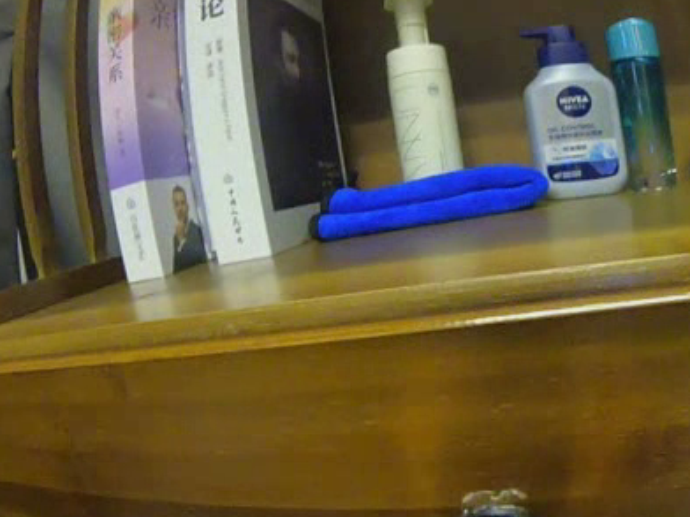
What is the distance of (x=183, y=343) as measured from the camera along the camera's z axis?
0.165 metres

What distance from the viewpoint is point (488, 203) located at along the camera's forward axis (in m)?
0.309

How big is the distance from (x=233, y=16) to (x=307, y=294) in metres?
0.228

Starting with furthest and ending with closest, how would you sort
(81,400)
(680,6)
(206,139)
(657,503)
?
(680,6)
(206,139)
(81,400)
(657,503)

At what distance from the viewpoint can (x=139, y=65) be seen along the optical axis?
1.050 feet

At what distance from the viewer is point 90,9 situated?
1.164 ft

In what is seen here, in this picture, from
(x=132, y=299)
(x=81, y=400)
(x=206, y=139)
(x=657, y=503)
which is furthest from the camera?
(x=206, y=139)

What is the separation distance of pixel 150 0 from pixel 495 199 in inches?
10.50

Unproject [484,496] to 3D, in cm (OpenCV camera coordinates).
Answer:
(3.4, 7.1, 13.5)

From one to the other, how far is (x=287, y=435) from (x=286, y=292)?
4.7 centimetres

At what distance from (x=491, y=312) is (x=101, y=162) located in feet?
1.113

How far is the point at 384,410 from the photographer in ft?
0.467

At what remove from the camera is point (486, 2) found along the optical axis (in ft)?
1.442

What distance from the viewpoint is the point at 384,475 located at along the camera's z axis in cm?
14.4

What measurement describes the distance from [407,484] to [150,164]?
26.4cm

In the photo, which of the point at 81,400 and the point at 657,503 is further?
the point at 81,400

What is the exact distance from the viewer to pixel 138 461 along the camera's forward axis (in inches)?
6.94

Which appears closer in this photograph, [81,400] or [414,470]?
[414,470]

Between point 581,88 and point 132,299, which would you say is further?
point 581,88

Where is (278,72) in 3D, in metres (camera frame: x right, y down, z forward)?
(-0.048, -0.134, 0.350)

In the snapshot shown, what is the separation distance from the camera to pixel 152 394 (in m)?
0.170

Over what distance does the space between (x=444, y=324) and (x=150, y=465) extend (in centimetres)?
11.5

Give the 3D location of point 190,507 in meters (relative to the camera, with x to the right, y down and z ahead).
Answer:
(-0.056, 0.090, 0.171)
